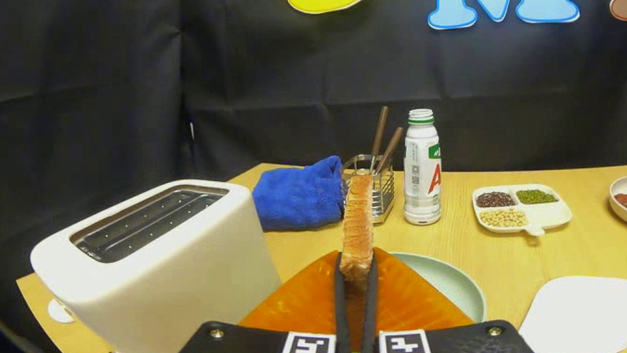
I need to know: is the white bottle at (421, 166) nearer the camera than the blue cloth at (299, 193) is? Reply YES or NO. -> YES
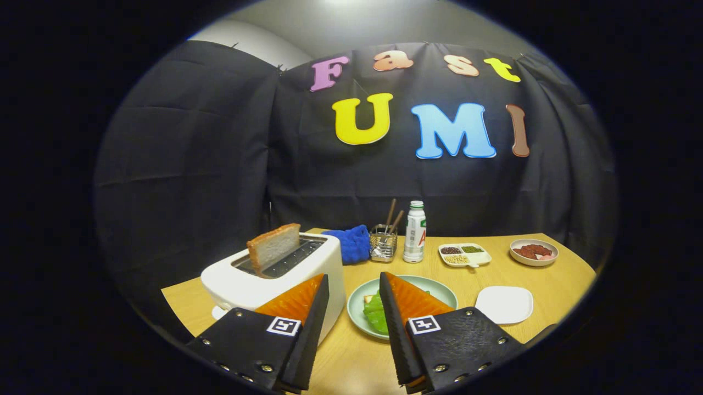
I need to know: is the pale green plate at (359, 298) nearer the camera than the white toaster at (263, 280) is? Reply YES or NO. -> NO
